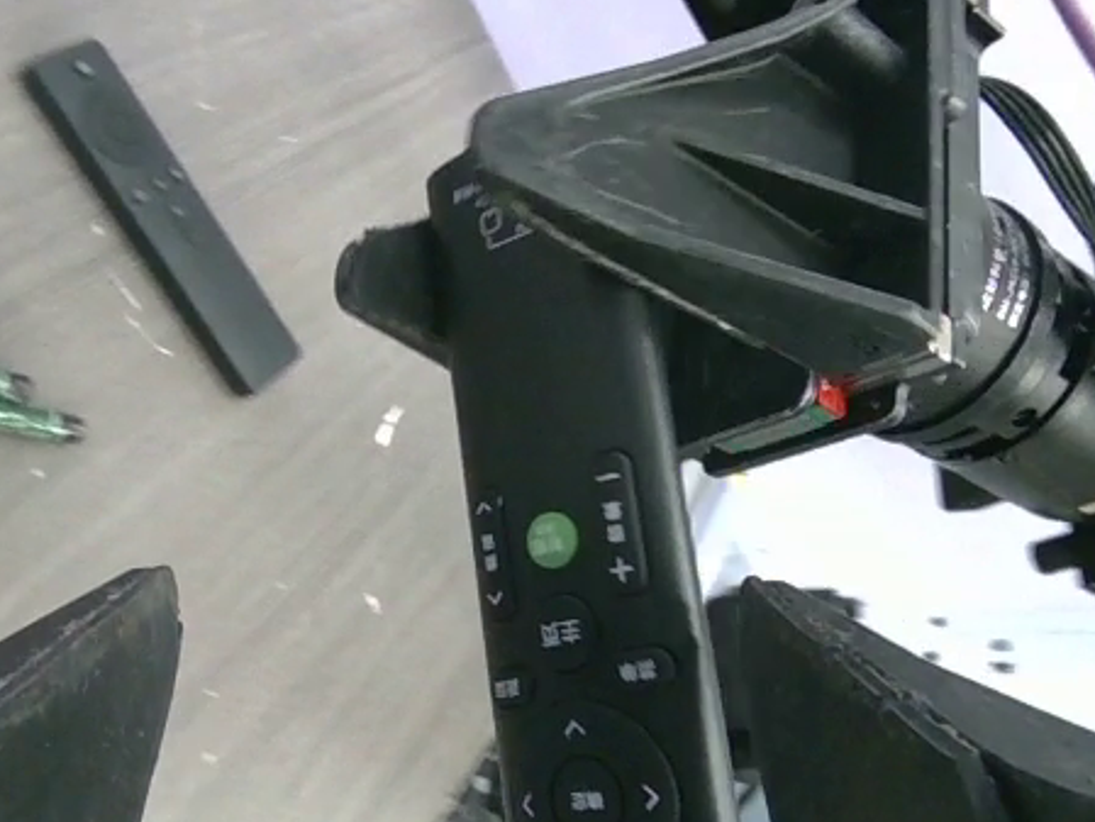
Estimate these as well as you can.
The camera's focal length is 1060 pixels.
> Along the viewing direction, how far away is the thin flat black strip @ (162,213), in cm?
41.8 cm
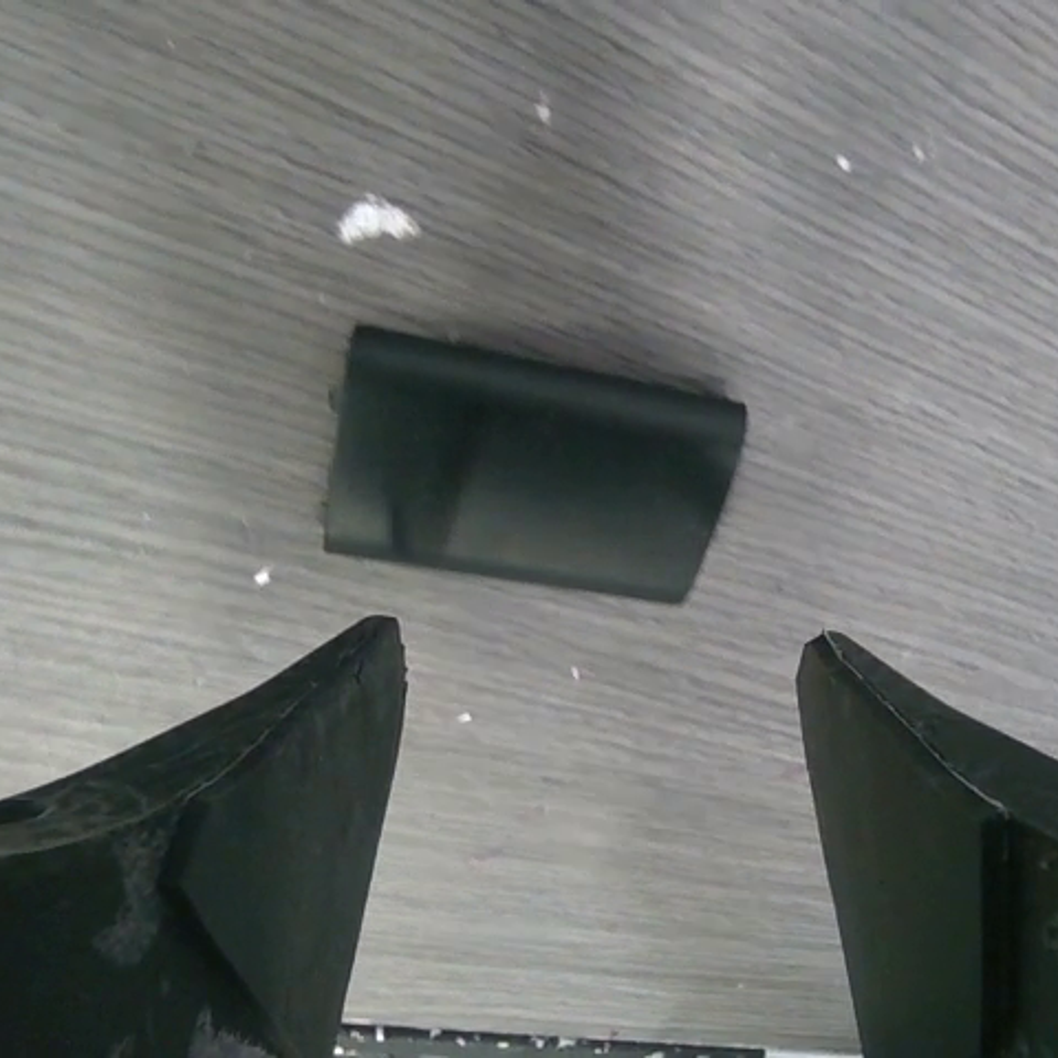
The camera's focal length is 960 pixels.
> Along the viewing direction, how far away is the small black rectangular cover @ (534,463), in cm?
15.0 cm
